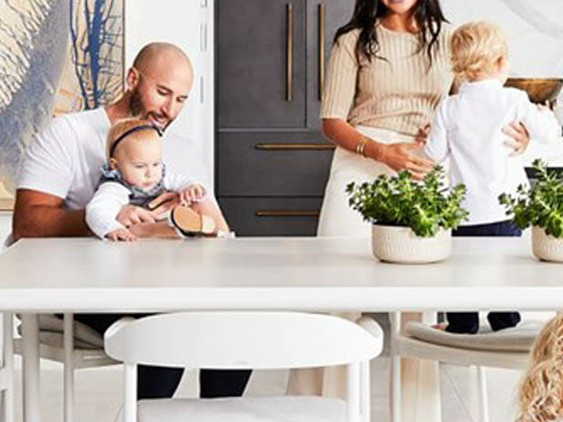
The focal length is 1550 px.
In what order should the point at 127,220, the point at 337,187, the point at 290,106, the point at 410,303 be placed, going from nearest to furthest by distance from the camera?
the point at 410,303
the point at 127,220
the point at 337,187
the point at 290,106

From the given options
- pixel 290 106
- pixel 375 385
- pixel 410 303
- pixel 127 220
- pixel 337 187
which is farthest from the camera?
pixel 290 106

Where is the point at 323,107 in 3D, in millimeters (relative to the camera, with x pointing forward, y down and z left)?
(4154, -277, -113)

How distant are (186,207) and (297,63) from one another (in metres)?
3.25

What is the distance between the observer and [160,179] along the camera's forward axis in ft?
11.6

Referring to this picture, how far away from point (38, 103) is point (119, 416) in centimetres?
128

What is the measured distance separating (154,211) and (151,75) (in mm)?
335

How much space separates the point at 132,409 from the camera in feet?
7.98

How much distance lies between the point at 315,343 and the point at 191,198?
1.15m

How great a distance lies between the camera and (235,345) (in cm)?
238

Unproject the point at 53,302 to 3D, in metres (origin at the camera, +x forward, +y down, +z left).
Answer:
(2.62, 0.16, 0.39)

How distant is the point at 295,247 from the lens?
3.31m

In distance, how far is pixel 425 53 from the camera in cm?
404

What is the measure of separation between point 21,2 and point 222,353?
327cm

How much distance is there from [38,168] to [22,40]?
6.15 feet

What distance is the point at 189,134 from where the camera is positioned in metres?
5.56

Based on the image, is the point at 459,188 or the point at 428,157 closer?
the point at 459,188

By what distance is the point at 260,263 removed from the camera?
3017mm

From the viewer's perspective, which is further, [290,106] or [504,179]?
[290,106]

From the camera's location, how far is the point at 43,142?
366 cm

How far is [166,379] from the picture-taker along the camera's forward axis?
358cm

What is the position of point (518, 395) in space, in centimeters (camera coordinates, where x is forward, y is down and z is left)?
(240, 29, -37)

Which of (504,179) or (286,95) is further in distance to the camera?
(286,95)
